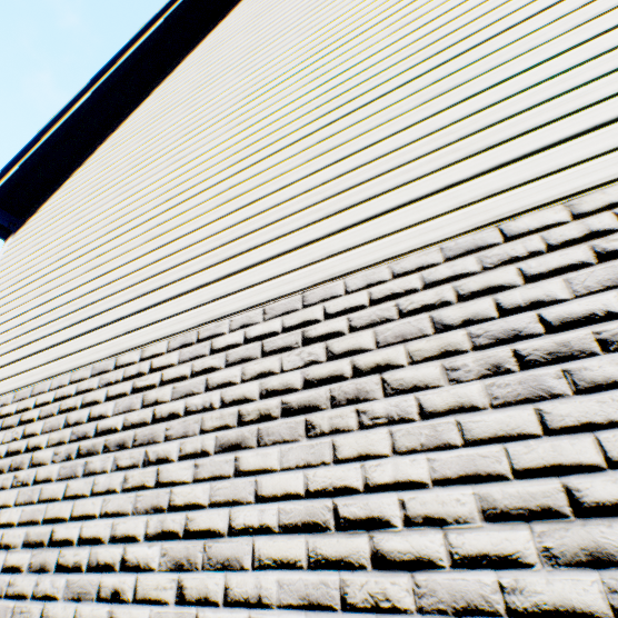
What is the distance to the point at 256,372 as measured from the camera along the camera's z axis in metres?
1.89

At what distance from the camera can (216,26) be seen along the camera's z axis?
6.08 m

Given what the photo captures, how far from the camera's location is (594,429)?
112 cm

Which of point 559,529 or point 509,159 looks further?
point 509,159

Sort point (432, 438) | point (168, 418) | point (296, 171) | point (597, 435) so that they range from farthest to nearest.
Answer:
point (296, 171) > point (168, 418) > point (432, 438) > point (597, 435)

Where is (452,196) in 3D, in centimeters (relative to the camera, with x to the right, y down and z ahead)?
(74, -58, 186)

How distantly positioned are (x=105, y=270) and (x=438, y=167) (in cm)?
305

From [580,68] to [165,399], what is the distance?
2.90 m

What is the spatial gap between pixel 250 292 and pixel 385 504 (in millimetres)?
1405

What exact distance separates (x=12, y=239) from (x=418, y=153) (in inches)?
249

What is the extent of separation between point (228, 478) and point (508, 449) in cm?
119

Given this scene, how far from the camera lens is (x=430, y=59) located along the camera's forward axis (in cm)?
258

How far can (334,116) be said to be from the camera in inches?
111

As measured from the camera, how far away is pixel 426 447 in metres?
1.32

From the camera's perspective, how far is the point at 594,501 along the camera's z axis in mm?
1037

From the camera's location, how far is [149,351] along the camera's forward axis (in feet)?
7.96

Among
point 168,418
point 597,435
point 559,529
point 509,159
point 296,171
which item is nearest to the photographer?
point 559,529

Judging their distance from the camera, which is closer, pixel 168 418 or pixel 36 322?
pixel 168 418

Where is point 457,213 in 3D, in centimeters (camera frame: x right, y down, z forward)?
(74, -47, 179)

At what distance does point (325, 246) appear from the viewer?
6.98 ft

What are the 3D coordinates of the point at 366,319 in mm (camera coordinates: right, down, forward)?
(277, 53, 1729)

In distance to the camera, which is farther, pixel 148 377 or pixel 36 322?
pixel 36 322

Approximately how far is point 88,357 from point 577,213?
10.5ft
